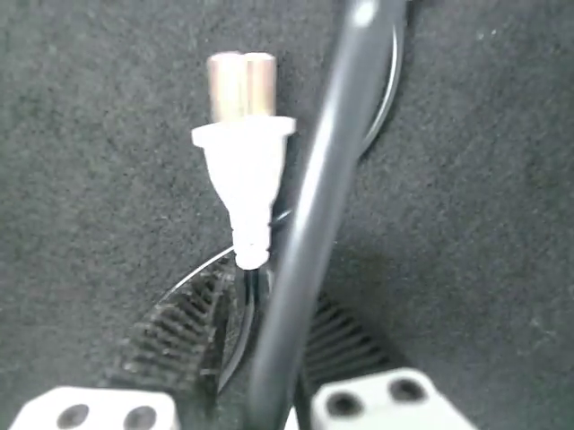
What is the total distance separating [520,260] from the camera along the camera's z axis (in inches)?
4.70

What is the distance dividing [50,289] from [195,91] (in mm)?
75

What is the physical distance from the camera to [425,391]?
7.6 centimetres

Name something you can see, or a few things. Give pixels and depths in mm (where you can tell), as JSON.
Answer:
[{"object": "white plug", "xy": [243, 170], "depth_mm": 103}, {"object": "thick black cable", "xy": [319, 179]}]

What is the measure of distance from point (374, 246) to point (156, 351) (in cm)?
6.5

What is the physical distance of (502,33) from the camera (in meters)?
0.102

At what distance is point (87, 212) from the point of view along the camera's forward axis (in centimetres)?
11.8

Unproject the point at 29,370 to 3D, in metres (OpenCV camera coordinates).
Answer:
(-0.083, 0.053, 0.134)

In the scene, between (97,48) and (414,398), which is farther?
(97,48)

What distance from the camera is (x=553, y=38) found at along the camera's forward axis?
0.102 meters

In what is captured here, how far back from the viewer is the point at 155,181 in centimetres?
11.4

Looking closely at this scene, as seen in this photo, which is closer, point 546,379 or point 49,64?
point 49,64

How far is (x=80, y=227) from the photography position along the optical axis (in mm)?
119

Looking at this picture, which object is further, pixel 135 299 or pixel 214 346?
pixel 135 299

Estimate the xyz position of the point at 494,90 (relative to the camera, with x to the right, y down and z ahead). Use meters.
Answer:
(0.055, -0.031, 0.106)

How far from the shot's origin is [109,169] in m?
0.114

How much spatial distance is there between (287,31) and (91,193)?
2.73 inches
